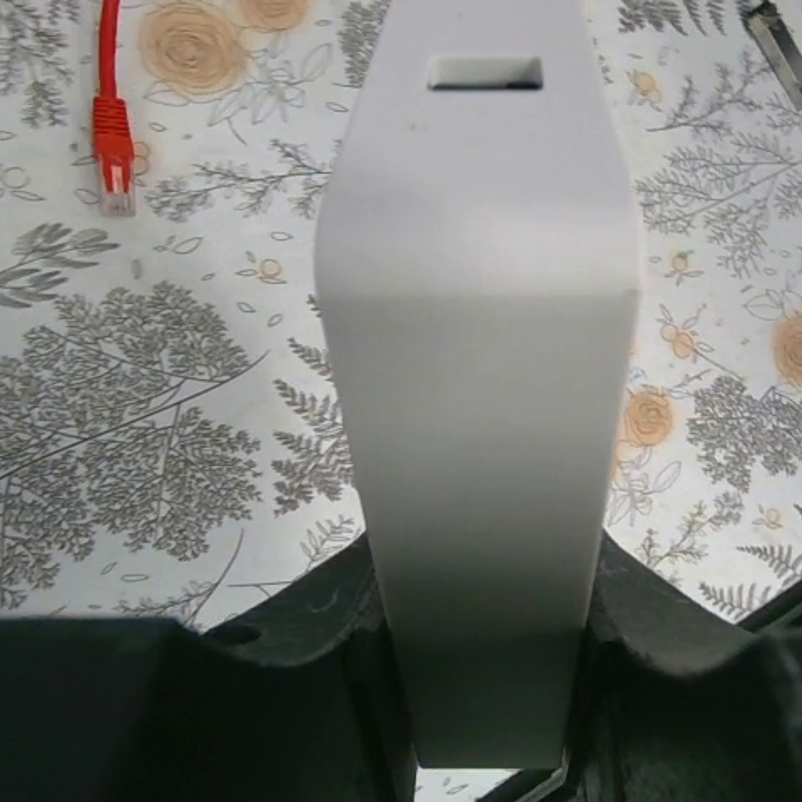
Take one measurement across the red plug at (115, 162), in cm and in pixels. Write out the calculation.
Actual span ≈ 4.3 cm
Edges: (109, 98), (120, 214)
Span in pixels = √((120 - 109)² + (214 - 98)²) = 117 px
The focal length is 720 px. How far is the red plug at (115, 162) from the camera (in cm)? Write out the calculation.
Distance = focal length × actual span / span in pixels = 720 × 4.3 / 117 = 26.5 cm
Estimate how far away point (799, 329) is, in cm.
39.0
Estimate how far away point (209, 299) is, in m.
0.28
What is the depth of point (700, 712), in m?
0.04
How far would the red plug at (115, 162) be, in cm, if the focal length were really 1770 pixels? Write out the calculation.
Distance = focal length × actual span / span in pixels = 1770 × 4.3 / 117 = 65.1 cm
